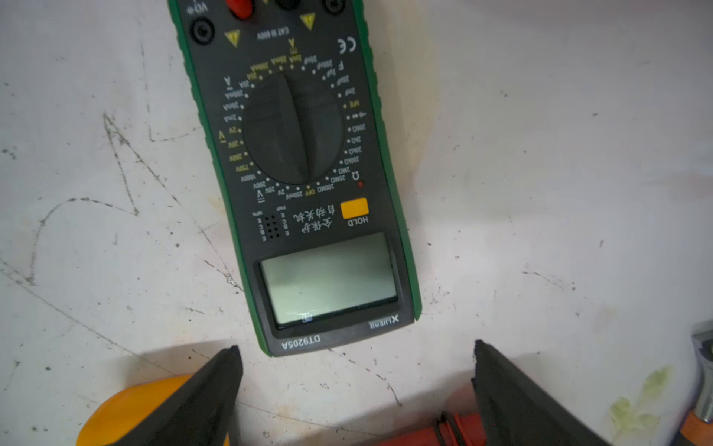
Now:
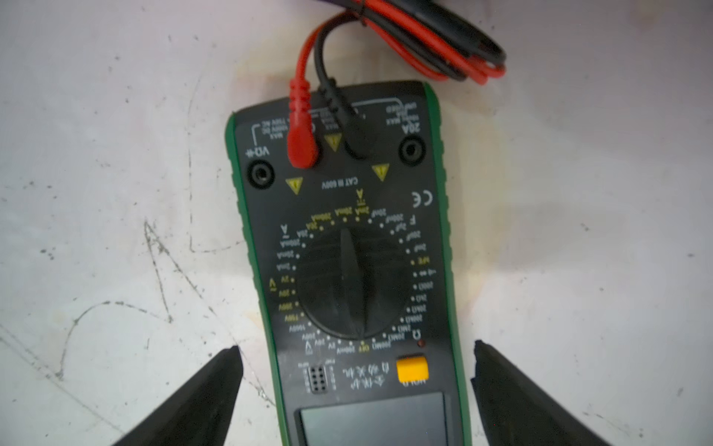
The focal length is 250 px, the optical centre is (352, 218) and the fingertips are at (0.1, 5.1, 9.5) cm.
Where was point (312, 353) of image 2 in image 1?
[264, 201]
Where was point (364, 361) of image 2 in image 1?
[312, 204]
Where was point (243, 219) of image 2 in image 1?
[191, 79]
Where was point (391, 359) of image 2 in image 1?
[335, 201]
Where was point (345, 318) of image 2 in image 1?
[290, 164]
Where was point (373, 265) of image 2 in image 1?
[310, 111]
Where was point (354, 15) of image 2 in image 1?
out of view
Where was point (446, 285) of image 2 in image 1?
[376, 127]
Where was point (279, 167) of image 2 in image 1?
[218, 22]
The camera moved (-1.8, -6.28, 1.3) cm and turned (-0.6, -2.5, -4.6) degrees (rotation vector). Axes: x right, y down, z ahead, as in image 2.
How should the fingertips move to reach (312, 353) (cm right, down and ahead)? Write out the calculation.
In image 1: (264, 201)
Lens distortion: small
With the camera's turn undone = (264, 201) rotated by (0.6, 2.5, 4.6) degrees = (278, 192)
Parallax in y = 192 − 353 = -161 px
Pixels from centre = 192 − 218 = -26 px
Depth = (focal length × move down − pixels from centre × move ahead) / parallax = (250 × (-6.28) − (-26) × 1.3) / (-161) = (-1570 − (-33.8)) / (-161) = -1536.2 / (-161) = 9.5 cm
Right of the camera ≈ -1.6 cm
Down from the camera ≈ 4.8 cm
From the fingertips = (right, down, depth) − fingertips = (-1.6, 4.8, 9.5) − (0.1, 5.1, 9.5) = (-1.7, -0.3, 0.0) cm
Between the fingers? yes
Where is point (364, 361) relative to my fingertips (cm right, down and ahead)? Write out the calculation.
In image 1: (312, 204)
Lens distortion: small
With the camera's turn undone = (312, 204) rotated by (0.6, 2.5, 4.6) degrees = (324, 199)
Parallax in y = 199 − 361 = -162 px
Pixels from centre = 199 − 218 = -19 px
Depth = (focal length × move down − pixels from centre × move ahead) / parallax = (250 × (-6.28) − (-19) × 1.3) / (-162) = (-1570 − (-24.7)) / (-162) = -1545.3 / (-162) = 9.5 cm
Right of the camera ≈ 0.5 cm
Down from the camera ≈ 5.1 cm
From the fingertips = (right, down, depth) − fingertips = (0.5, 5.1, 9.5) − (0.1, 5.1, 9.5) = (0.4, 0.0, 0.0) cm
Between the fingers? yes
